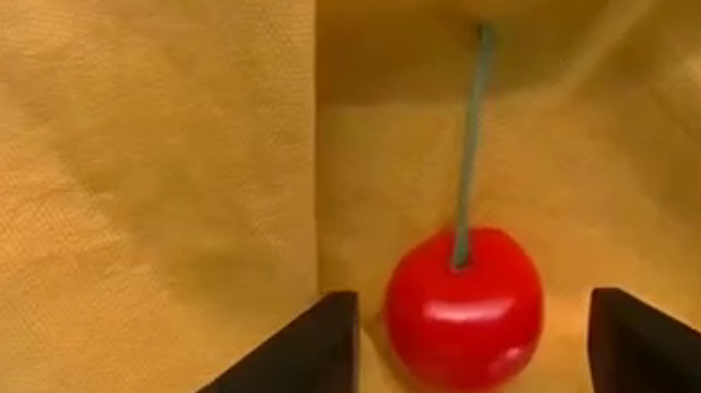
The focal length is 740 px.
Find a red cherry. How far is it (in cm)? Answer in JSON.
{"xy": [462, 314], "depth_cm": 10.7}
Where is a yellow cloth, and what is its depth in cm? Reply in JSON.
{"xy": [76, 10], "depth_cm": 8.4}
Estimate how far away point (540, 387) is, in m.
0.124
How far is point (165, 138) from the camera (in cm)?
9.2
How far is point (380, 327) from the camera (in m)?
0.120
